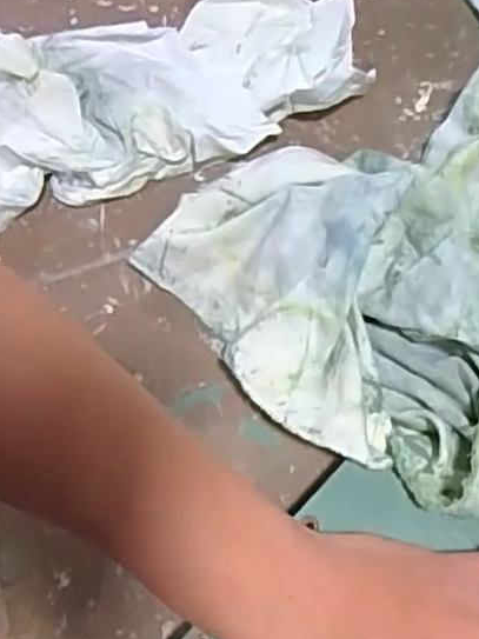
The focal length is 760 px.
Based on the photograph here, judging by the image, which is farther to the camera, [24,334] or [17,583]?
[17,583]

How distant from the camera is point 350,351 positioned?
0.334 metres

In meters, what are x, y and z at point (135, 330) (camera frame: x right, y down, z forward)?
(-0.052, 0.006, 0.386)

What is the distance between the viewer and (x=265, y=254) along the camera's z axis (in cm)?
36.6

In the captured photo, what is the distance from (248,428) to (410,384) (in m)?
0.079

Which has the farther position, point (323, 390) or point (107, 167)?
point (107, 167)

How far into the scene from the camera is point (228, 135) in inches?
15.70

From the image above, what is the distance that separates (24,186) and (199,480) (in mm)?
218

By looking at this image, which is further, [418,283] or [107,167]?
[107,167]

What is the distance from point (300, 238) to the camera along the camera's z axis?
35.8 centimetres

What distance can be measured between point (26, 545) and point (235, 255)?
168mm

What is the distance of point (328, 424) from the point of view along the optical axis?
316 mm

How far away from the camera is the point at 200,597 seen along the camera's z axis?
26.1 centimetres

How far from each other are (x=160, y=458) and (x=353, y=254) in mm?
129

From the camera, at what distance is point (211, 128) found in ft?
1.309

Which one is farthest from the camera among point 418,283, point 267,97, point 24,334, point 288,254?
point 267,97

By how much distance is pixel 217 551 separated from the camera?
0.261 m

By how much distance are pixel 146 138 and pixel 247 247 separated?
8.7cm

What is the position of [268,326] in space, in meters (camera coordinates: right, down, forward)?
(0.013, 0.003, 0.342)

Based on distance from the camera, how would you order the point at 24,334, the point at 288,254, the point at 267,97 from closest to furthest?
1. the point at 24,334
2. the point at 288,254
3. the point at 267,97

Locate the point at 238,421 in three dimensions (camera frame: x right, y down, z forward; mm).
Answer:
(0, 49, 360)

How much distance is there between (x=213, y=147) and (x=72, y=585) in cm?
22.8

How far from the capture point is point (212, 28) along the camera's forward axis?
44.2cm
